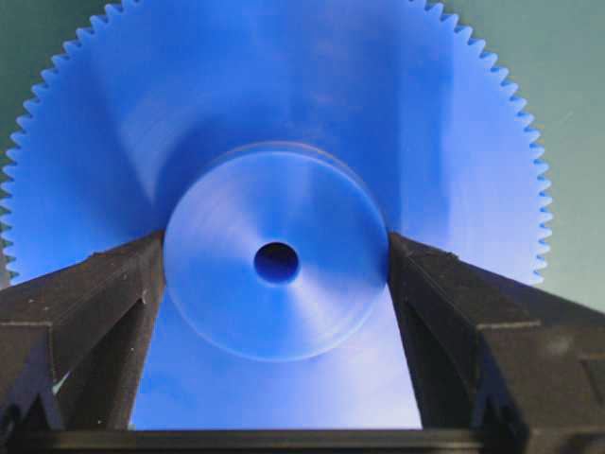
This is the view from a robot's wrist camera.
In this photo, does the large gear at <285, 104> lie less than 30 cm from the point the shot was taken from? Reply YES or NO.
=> YES
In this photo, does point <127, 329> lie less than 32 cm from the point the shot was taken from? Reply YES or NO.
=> YES
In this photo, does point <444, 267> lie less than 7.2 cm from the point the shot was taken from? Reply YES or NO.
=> NO
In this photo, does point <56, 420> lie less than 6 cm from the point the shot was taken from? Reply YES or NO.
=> NO
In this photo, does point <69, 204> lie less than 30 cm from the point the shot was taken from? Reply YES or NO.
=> YES
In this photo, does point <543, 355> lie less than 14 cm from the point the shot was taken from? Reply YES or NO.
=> YES
